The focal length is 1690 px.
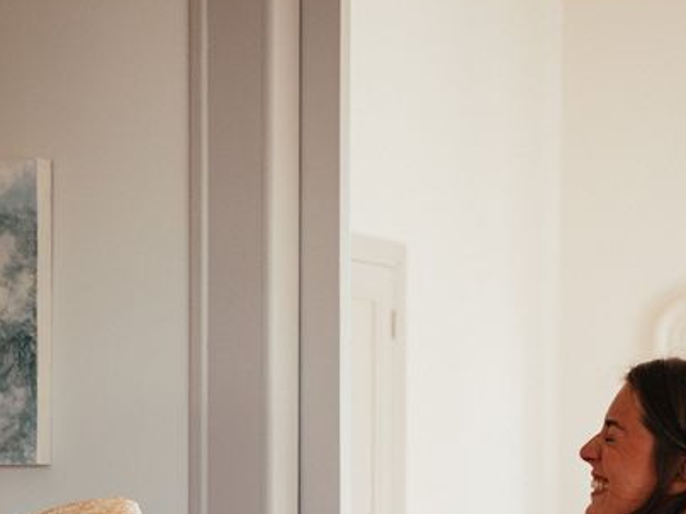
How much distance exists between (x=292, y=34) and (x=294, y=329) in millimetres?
506

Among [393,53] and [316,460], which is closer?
[316,460]

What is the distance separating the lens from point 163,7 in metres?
2.95

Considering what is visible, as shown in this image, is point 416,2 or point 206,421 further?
point 416,2

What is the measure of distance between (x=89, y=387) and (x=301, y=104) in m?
0.62

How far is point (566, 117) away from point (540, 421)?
1.12m

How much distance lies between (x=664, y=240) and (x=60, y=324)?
3438 mm

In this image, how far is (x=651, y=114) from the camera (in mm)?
6068

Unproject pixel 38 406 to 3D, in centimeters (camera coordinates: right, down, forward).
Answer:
(-53, 26, 295)

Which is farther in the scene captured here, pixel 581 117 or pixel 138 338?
pixel 581 117

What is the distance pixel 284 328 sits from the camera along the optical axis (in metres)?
2.84

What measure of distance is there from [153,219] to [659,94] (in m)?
3.49

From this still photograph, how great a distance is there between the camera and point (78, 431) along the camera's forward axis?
116 inches

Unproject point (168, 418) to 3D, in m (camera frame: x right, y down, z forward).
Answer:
(-0.30, 0.28, 2.89)

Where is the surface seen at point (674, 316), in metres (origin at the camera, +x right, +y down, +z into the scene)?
(1.15, 0.21, 5.86)

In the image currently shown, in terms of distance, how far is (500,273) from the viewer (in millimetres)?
5838

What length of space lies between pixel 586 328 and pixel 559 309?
0.14 meters

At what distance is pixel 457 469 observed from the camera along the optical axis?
17.9ft

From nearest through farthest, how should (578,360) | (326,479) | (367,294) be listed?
1. (326,479)
2. (367,294)
3. (578,360)

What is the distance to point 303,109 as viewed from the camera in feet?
9.56

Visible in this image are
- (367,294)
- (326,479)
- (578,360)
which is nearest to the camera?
(326,479)

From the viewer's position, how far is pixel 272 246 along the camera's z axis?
9.27ft

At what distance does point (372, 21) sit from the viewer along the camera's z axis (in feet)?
16.5
